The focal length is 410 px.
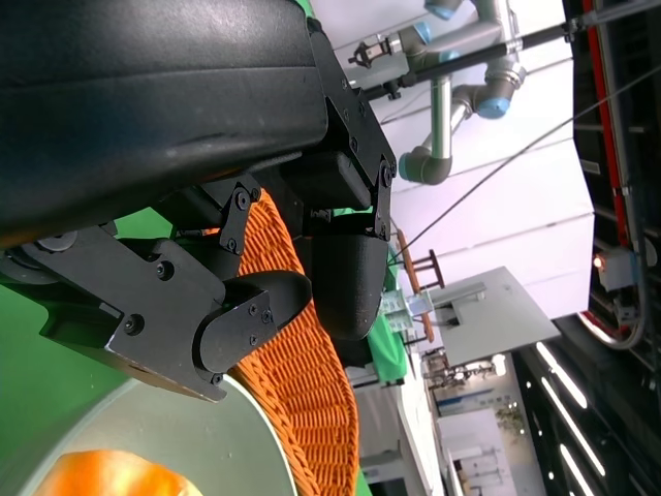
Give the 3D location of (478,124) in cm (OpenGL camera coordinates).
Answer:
(65.8, 57.8, -187.5)

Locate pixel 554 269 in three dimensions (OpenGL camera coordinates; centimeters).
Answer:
(114.1, -10.6, -211.4)

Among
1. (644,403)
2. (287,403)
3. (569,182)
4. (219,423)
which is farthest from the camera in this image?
(644,403)

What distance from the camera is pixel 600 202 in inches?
167.74

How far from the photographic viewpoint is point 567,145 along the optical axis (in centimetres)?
190.3

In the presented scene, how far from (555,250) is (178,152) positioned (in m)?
2.285

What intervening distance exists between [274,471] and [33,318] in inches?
6.53

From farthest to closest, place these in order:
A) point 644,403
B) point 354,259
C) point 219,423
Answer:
point 644,403, point 219,423, point 354,259

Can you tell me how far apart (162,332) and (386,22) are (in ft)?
6.222

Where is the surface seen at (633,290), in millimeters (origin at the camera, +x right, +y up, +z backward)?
(3034, -429, -4090)

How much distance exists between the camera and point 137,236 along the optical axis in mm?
333

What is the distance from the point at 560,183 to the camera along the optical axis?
1.927 m

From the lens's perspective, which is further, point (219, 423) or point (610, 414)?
point (610, 414)

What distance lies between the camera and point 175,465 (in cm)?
24.1

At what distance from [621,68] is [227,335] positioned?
449.1 centimetres

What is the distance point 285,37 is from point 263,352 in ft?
1.287

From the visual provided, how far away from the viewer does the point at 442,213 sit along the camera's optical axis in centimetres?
208.3

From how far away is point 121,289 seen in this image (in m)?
0.080

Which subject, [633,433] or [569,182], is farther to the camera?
[633,433]

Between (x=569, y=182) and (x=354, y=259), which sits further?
(x=569, y=182)

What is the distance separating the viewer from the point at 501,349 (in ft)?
4.129

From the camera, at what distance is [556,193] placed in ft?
6.351

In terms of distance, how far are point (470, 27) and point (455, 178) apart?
0.716 m
